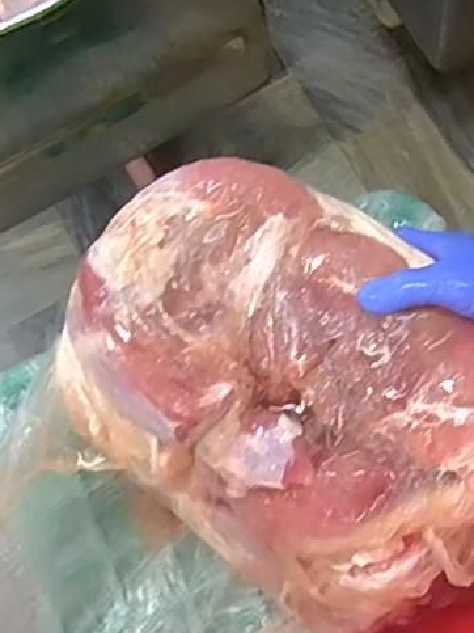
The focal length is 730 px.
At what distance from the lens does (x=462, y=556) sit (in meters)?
0.44

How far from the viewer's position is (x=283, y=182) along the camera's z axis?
1.708 ft

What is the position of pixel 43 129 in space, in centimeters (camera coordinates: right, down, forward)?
(-29.7, -28.9, 114.5)

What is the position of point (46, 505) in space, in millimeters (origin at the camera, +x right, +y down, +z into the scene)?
(-183, 182, 723)

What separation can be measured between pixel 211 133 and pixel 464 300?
1.14m

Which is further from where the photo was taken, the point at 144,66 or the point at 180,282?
the point at 144,66

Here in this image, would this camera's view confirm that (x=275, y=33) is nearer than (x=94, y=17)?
No

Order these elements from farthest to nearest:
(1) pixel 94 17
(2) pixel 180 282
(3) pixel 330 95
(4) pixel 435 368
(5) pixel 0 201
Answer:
(3) pixel 330 95 → (5) pixel 0 201 → (1) pixel 94 17 → (2) pixel 180 282 → (4) pixel 435 368

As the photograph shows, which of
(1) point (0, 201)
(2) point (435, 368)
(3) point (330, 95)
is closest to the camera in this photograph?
(2) point (435, 368)

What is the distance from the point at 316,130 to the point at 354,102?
0.356 ft

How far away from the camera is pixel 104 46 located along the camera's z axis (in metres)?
1.05

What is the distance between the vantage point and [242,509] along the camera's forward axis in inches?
20.08

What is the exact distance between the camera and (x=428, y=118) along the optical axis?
5.024ft

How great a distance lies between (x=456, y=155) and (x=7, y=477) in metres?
1.21

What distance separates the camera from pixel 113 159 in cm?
129.4

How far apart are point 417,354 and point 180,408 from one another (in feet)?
0.52

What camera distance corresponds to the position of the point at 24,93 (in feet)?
3.51

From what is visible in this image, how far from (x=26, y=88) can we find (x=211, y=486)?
75.4 centimetres

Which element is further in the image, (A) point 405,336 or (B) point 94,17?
(B) point 94,17

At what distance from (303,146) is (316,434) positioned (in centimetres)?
115.5

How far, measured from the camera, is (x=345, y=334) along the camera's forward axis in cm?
48.4

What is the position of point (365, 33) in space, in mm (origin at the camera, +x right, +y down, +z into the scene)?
(279, -612, 1565)

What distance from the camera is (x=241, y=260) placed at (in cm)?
50.4
